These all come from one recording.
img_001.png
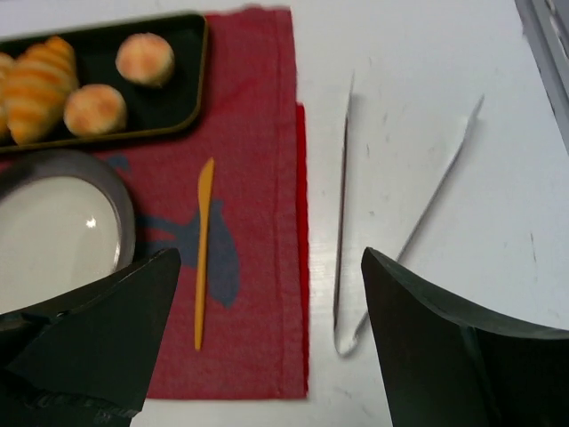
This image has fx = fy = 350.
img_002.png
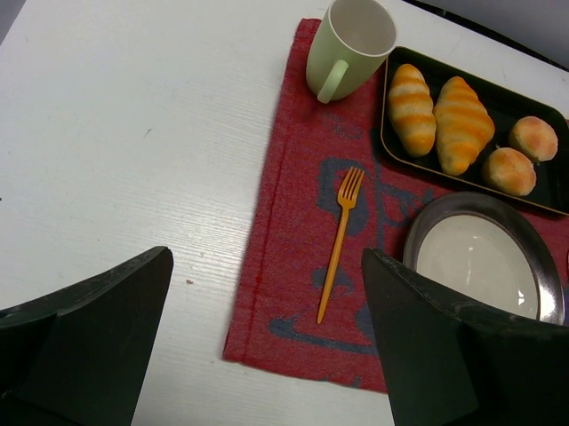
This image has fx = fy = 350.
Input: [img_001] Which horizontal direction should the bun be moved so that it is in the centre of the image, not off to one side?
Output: Right
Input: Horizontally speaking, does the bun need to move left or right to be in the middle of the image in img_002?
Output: Left
